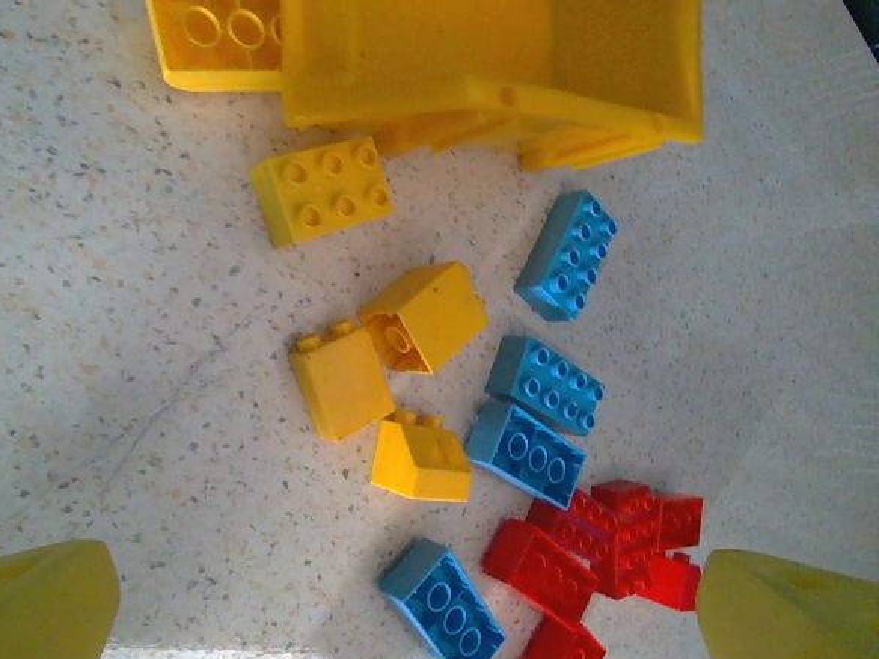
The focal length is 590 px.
### Camera view: the yellow brick at pixel column 321, row 189 left or right of the gripper?
left

### The yellow brick at pixel column 321, row 189 relative to the end effector axis, up/down, as seen from the wrist camera? (in m) Roughly is fine.
up 0.03 meters

### How far does the hand need to go straight ahead to be even with the yellow brick at pixel column 321, row 189? (in m) Roughly is fine.
0.16 meters

